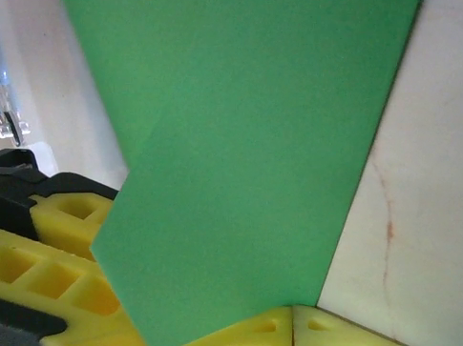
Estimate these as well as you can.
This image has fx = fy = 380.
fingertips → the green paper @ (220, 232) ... 3.1 cm.
